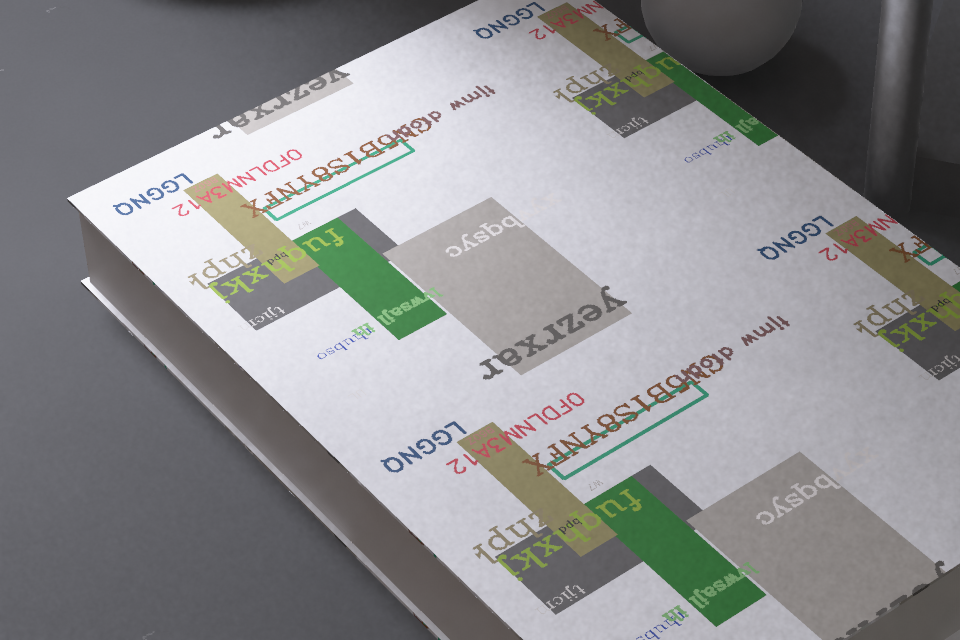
> Camera-to-spot at pixel (718, 511) range? No need to be exact. Don't use digits.
Five hundred eighty-eight millimetres
> The spot at pixel (105, 211) from the spot at pixel (438, 625), distance? No need to be exact. Don't use digits.
One hundred thirty-eight millimetres
> From the camera's viewpoint, is the spot at pixel (489, 62) closer in than the spot at pixel (438, 625)?
No
> Depth estimate for the spot at pixel (586, 123), please. No need to be exact. Don't use digits.
Six hundred eighty-four millimetres
> I'd like to know the distance between the spot at pixel (489, 62) and the spot at pixel (586, 123). No need to be exact. Don't use digits.
Thirty-five millimetres
> depth from camera for the spot at pixel (521, 121)
No need to be exact. Don't use digits.
Six hundred eighty-five millimetres
> Compute the depth of the spot at pixel (105, 211) in camera coordinates. No need to be exact. Don't use digits.
Six hundred sixty-four millimetres
> If I'm looking through this camera, how far away is the spot at pixel (347, 153)? No need to be exact. Don't use digits.
Six hundred seventy-seven millimetres
